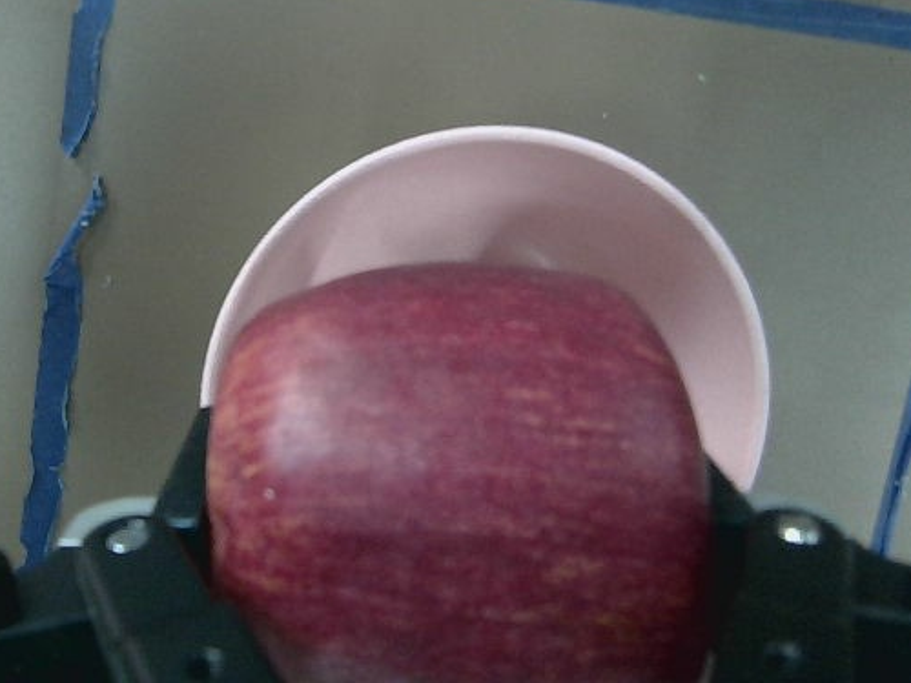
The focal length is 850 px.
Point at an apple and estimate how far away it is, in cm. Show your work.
Location: (458, 472)
Edge pixels: (206, 473), (706, 473)
Size in the image = 706 - 206 = 500 px
Physical size ≈ 7.2 cm
Depth = focal length * physical size / size in the image = 850 * 7.2 / 500 = 12.2 cm
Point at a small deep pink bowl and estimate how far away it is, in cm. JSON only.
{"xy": [494, 192], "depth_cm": 21.5}
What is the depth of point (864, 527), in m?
0.251
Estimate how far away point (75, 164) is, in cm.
22.4
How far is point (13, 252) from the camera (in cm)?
22.6
